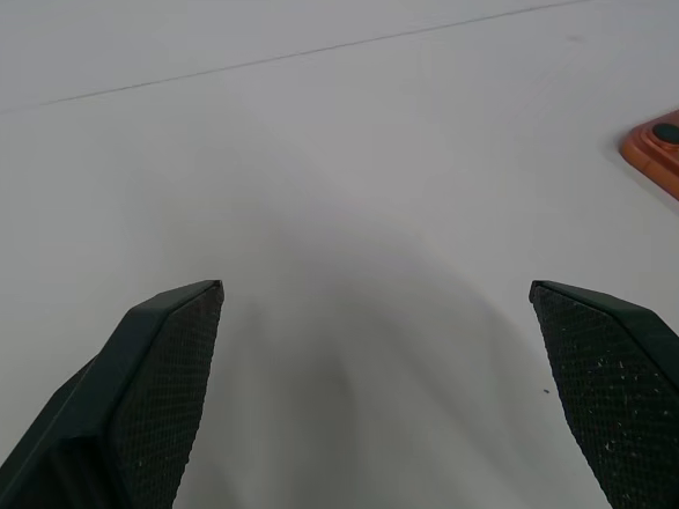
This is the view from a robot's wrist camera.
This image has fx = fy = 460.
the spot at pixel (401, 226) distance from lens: 15.9 centimetres
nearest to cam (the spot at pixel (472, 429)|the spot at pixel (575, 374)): the spot at pixel (575, 374)
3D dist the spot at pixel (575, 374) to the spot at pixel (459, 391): 4.1 centimetres
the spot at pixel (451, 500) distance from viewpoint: 10.3 centimetres
